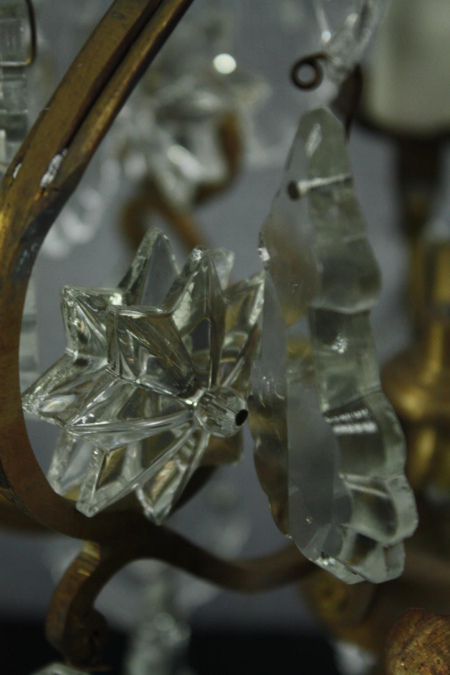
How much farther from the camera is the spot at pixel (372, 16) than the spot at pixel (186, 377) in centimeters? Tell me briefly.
4.4 cm behind.
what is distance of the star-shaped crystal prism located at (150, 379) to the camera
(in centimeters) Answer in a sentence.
The star-shaped crystal prism located at (150, 379) sits about 21.1 cm away.
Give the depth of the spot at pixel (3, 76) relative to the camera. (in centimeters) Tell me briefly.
Estimated at 22.5 cm.
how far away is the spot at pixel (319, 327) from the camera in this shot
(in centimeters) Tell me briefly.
Somewhere near 20.6 cm.
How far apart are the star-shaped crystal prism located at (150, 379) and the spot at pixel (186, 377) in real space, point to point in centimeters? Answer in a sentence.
They're about 0.7 cm apart.
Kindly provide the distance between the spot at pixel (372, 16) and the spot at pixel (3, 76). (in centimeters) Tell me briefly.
About 7.7 cm.
